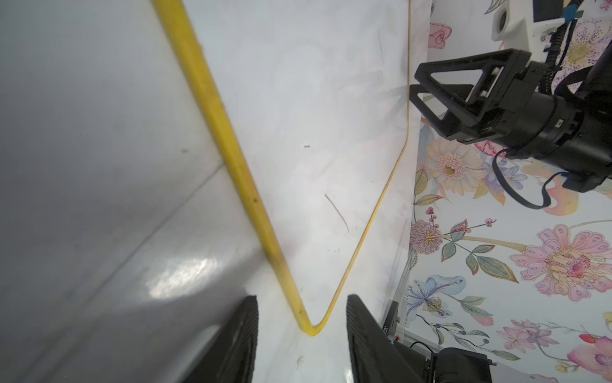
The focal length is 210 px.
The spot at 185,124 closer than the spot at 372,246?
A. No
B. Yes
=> B
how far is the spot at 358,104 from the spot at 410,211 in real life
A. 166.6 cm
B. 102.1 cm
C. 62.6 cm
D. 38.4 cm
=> D
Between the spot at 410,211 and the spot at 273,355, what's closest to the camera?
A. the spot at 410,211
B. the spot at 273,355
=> B
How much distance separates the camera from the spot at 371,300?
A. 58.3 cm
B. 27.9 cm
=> B
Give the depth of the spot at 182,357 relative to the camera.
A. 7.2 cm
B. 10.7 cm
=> A
